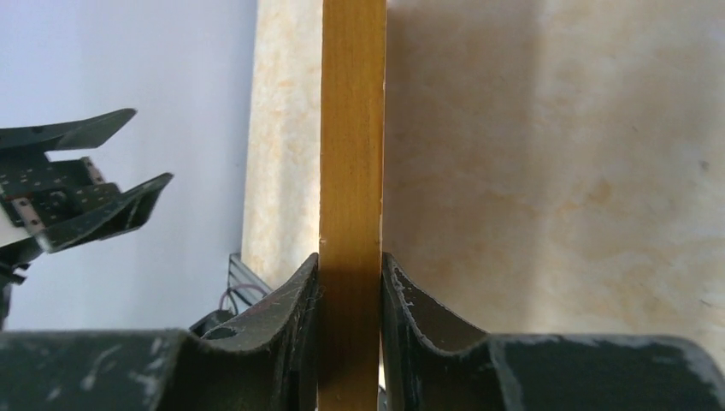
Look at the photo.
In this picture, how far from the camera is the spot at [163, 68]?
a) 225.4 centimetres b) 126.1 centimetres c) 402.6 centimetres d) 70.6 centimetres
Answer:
d
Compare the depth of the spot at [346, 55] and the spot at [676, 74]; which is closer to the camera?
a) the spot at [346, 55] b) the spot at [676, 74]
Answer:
a
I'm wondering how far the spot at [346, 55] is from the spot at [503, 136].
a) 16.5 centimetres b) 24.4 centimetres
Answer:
b
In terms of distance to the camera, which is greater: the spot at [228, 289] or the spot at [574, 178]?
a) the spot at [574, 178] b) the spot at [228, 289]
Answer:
b
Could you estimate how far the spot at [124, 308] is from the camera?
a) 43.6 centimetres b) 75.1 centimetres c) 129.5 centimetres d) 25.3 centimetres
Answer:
b
